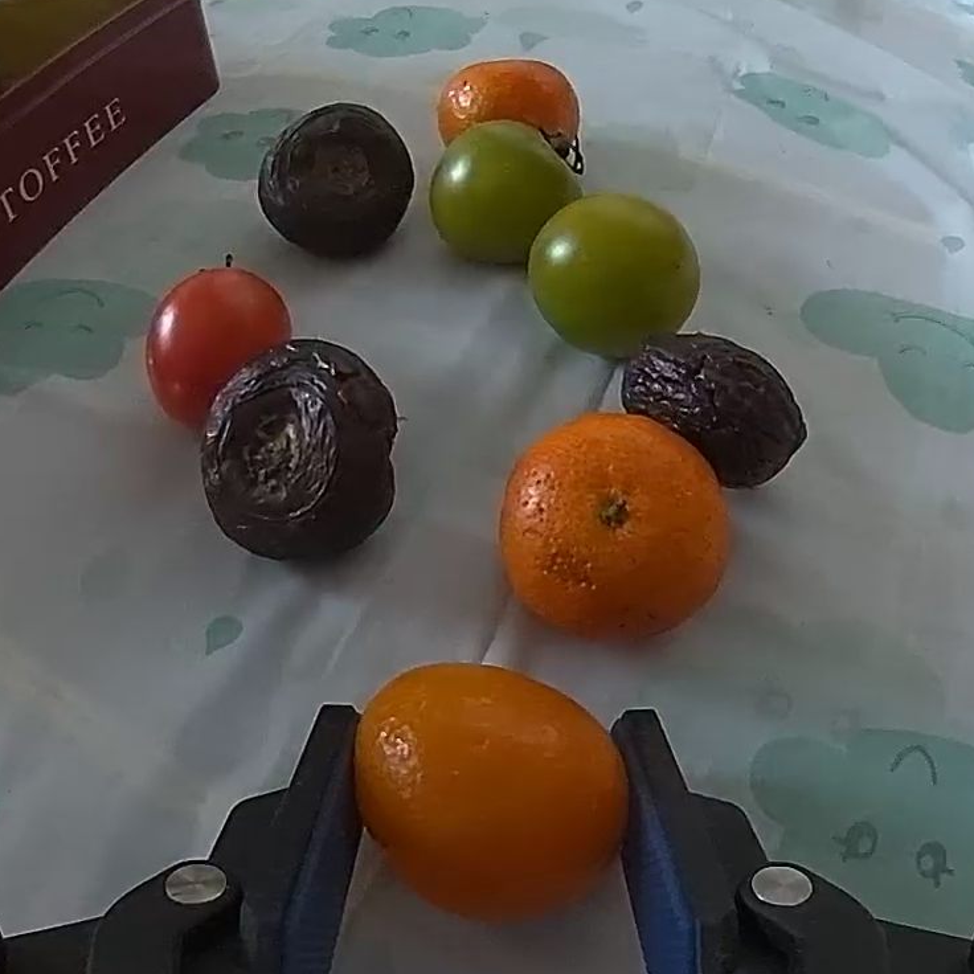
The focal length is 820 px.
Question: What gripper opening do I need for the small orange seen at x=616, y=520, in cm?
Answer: 3.7 centimeters

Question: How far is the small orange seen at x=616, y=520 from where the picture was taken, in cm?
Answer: 12.2 centimeters

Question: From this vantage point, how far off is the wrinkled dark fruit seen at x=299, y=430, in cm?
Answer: 13.8 centimeters

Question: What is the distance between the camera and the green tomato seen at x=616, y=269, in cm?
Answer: 15.6 centimeters

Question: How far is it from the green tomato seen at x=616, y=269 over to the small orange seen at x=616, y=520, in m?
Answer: 0.061 meters

